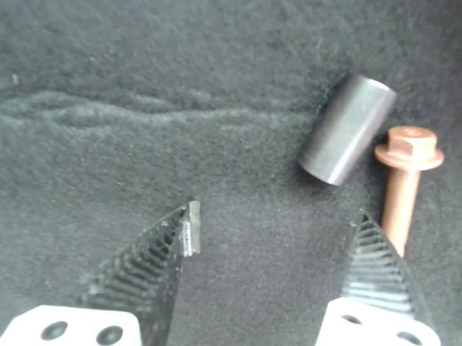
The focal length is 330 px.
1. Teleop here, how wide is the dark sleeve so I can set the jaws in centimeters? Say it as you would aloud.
Two centimetres
